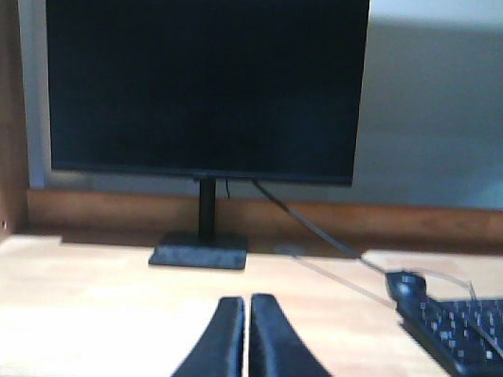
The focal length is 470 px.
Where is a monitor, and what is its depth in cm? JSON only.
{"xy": [208, 85], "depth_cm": 79.9}
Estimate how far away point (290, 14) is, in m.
0.779
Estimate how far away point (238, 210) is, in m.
1.017
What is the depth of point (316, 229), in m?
1.003
